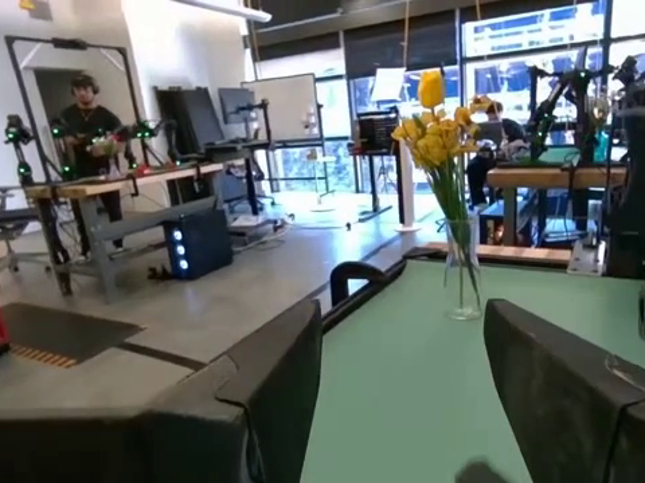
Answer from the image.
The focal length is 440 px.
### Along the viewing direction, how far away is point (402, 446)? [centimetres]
37.9 centimetres.

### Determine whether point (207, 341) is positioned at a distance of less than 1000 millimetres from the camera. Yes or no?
No.

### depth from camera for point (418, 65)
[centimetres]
444.5 centimetres.

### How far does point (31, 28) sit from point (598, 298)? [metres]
4.863 metres.

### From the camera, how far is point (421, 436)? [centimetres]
38.6 centimetres.

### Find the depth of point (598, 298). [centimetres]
58.9 centimetres.

